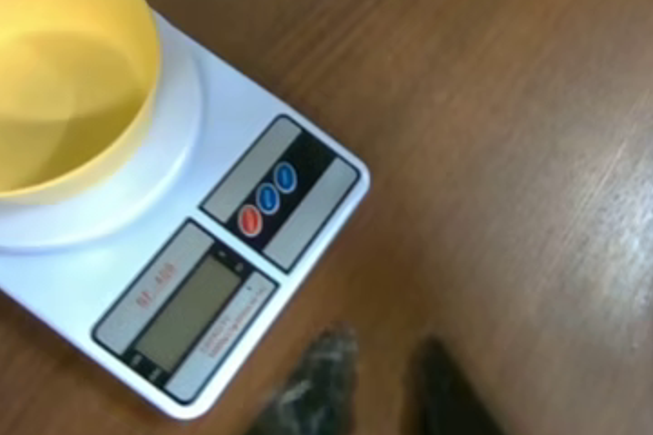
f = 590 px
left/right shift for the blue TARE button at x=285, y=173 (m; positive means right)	-0.05
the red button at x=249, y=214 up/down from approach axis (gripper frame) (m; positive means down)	0.08
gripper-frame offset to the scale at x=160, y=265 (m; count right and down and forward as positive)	-0.11, 0.10, 0.15
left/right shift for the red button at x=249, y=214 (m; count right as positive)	-0.07
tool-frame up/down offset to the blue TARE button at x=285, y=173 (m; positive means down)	0.07
